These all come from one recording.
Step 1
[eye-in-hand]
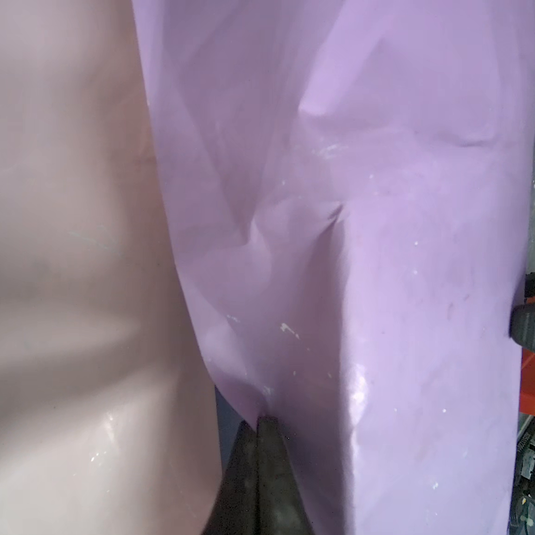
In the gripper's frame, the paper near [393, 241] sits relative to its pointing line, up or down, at six centimetres up.
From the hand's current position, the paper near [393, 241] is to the right.
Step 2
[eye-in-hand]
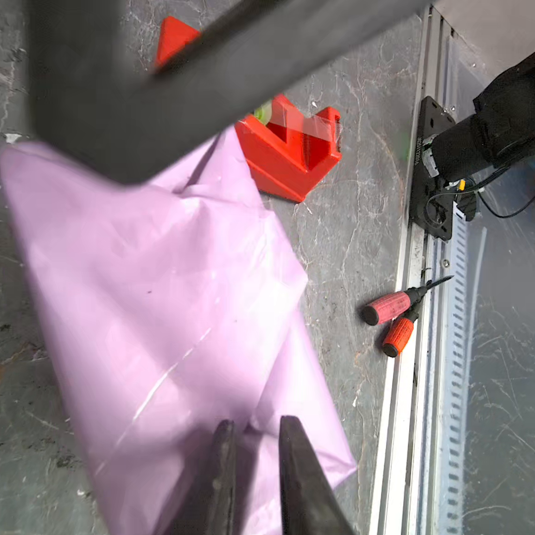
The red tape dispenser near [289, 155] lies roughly twenty centimetres from the fingertips.
